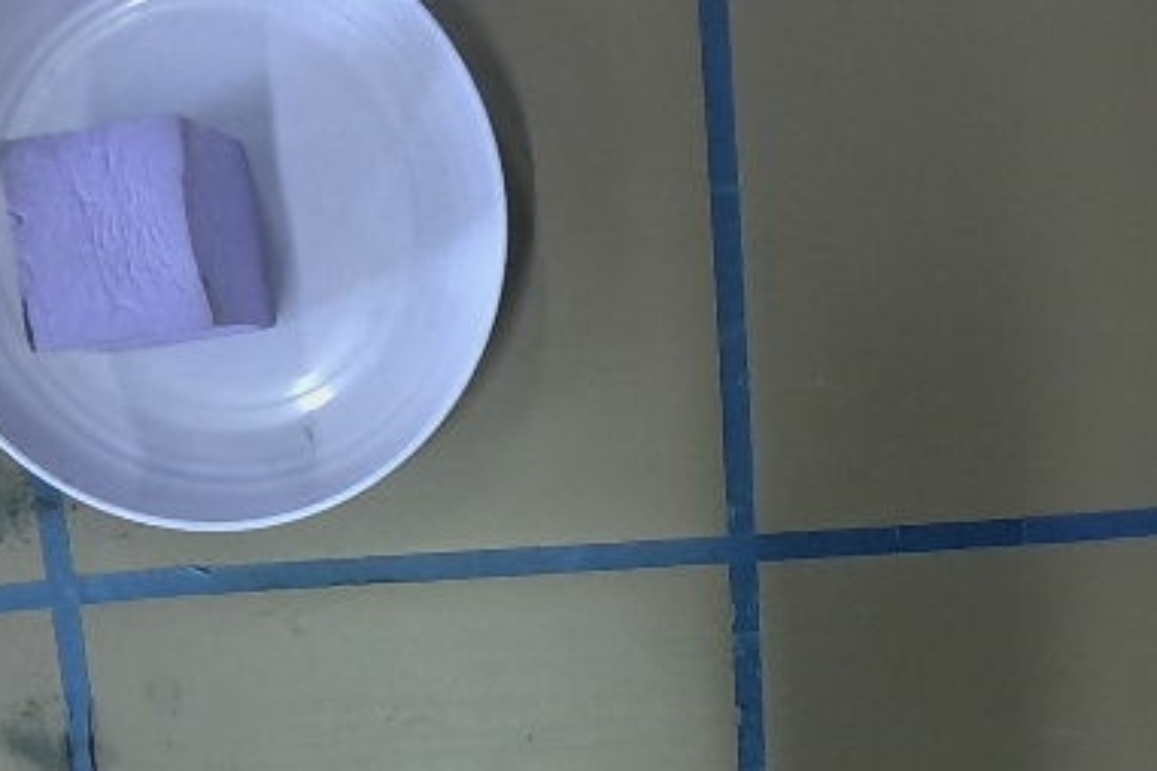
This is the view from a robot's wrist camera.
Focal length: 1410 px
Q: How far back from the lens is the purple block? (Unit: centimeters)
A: The camera is 41.5cm from the purple block.
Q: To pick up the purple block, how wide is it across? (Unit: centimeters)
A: My estimate is 7.5cm.
